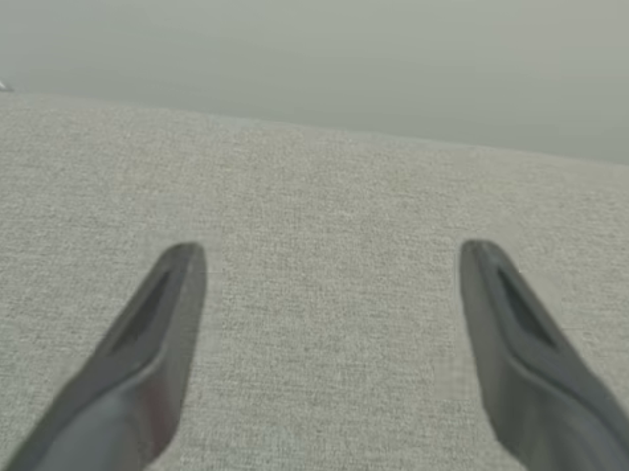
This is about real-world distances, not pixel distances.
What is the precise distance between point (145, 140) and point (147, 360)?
335 millimetres

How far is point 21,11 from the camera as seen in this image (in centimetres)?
64.4

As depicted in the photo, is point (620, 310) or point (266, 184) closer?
point (620, 310)

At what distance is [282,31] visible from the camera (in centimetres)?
64.5

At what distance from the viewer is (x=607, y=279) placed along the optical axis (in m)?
0.332

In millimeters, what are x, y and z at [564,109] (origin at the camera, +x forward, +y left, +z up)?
(687, -267, 136)

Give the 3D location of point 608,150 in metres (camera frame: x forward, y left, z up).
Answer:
(0.714, -0.326, 0.096)

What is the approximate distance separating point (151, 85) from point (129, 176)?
0.365m

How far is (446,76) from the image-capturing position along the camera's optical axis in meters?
0.670

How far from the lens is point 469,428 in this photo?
246 mm

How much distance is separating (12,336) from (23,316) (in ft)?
0.035

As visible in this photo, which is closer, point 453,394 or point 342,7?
point 453,394

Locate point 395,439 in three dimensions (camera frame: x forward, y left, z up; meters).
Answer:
(0.238, -0.030, -0.075)

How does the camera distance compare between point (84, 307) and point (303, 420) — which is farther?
point (84, 307)

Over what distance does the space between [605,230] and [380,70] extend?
35.5 cm

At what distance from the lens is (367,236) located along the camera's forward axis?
33.5cm

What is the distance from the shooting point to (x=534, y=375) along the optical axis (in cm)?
7.9

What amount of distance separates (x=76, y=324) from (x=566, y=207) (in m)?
0.285

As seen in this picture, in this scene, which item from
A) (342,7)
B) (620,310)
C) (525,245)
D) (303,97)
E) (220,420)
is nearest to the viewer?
(220,420)

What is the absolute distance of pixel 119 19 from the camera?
2.114 feet

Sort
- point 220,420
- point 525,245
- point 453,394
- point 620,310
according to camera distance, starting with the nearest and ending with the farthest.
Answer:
point 220,420, point 453,394, point 620,310, point 525,245

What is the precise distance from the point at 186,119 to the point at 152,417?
377mm

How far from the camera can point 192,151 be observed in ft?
1.281
